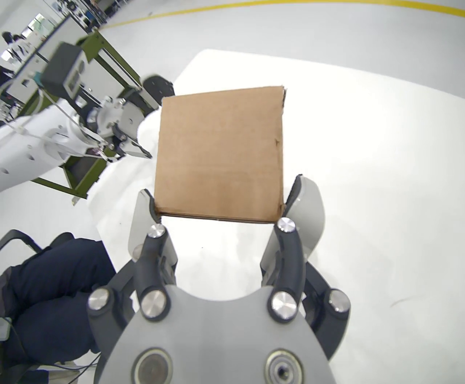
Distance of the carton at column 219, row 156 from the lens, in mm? 103
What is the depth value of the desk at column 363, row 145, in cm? 24.7
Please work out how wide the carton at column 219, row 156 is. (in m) 0.078
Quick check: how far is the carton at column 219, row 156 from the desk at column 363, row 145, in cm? 25.8
